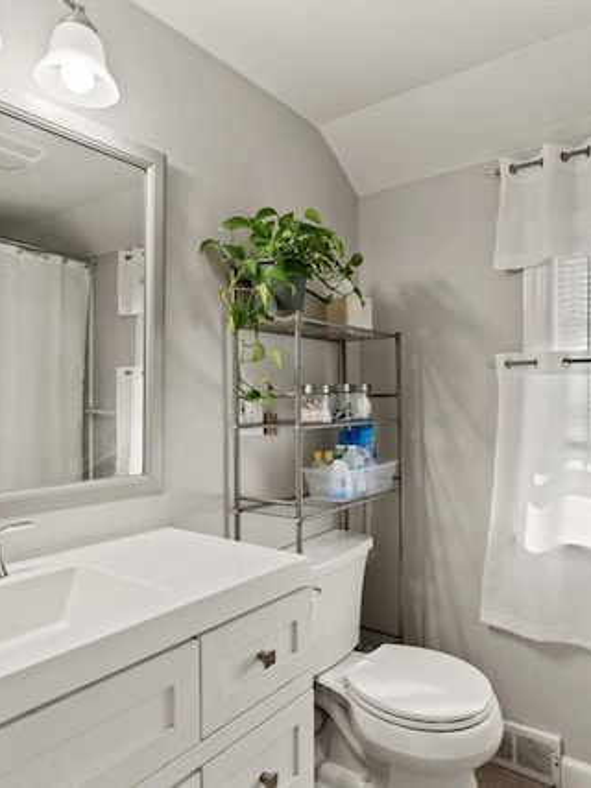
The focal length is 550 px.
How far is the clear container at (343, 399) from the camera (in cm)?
194.3
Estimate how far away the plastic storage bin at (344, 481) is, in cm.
184.2
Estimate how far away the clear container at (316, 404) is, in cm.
179.2
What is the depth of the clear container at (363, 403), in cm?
197.2
